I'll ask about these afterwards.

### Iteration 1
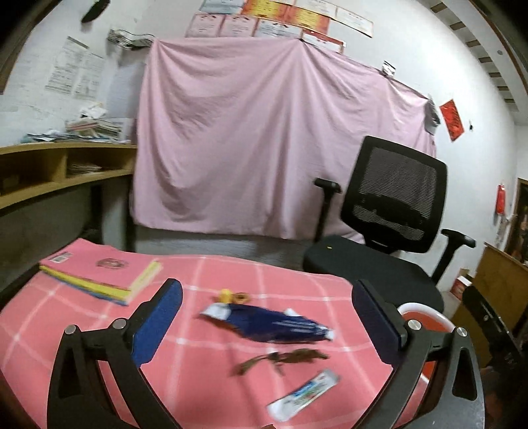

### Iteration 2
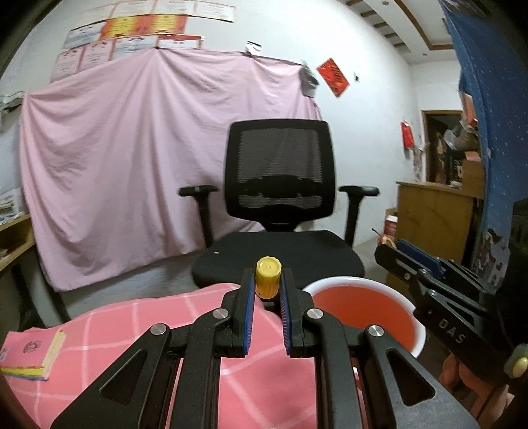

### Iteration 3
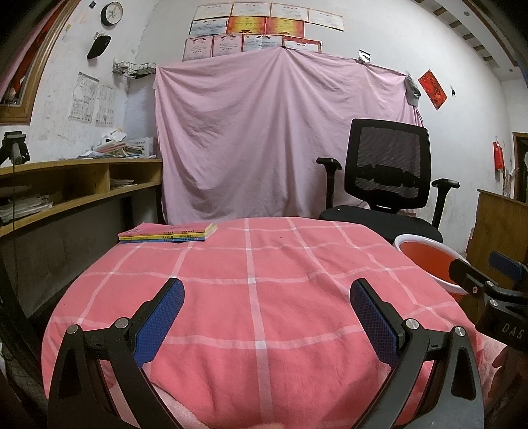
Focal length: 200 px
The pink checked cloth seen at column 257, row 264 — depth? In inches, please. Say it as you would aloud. twelve inches
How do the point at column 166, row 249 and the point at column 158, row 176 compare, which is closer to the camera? the point at column 166, row 249
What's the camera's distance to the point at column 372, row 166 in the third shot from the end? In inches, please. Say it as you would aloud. thirty-one inches
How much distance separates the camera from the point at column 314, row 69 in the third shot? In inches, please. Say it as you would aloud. forty inches
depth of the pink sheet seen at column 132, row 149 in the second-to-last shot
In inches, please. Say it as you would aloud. thirty inches
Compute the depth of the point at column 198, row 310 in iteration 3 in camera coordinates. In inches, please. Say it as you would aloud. eight inches
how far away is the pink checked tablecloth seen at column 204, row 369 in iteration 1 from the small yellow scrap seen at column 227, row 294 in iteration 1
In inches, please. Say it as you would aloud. four inches
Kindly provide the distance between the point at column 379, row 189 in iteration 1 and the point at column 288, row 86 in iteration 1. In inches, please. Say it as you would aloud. twenty-seven inches
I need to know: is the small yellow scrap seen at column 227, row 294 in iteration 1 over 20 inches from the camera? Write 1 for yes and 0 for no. 0
